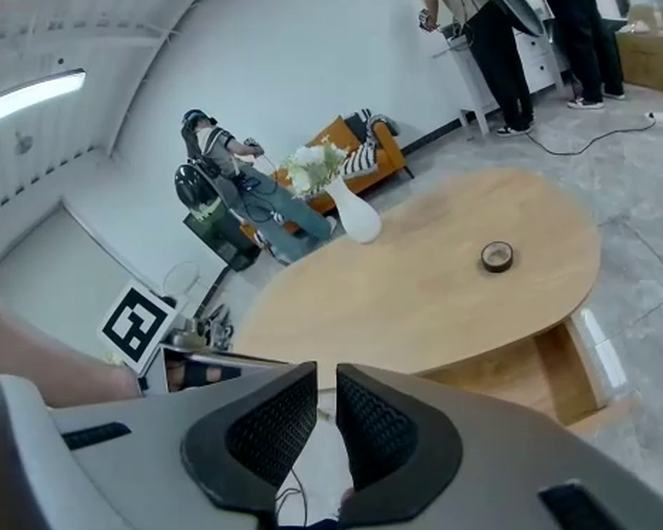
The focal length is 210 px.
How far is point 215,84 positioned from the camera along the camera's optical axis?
5.410ft

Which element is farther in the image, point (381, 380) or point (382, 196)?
point (382, 196)

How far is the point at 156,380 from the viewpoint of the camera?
136mm

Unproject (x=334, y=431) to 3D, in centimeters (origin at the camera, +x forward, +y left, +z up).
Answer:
(73.2, -1.4, -65.9)

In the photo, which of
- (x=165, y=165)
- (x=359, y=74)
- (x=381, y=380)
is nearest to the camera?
(x=381, y=380)

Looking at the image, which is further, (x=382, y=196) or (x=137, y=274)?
(x=137, y=274)

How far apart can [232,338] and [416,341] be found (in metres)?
1.789

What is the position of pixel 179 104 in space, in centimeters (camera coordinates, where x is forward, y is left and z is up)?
(175.5, 171.6, 181.2)

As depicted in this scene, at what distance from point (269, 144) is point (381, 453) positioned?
8.284ft

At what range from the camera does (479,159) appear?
1267 millimetres

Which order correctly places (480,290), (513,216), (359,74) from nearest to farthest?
1. (480,290)
2. (513,216)
3. (359,74)

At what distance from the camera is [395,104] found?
5.697 feet

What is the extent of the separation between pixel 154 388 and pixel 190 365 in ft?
0.129

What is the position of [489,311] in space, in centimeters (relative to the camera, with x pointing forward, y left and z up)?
(28.7, -24.4, -7.4)

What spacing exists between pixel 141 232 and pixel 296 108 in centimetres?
258.8

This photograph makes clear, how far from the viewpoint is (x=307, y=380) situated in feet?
0.319

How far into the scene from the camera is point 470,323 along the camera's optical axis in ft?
0.973

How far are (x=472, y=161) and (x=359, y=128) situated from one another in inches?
42.48

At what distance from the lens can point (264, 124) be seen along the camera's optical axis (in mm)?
1933

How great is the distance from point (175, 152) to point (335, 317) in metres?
2.963

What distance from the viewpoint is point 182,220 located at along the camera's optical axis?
2737 millimetres

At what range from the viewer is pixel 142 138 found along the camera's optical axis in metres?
1.976

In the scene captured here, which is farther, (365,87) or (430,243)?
(365,87)
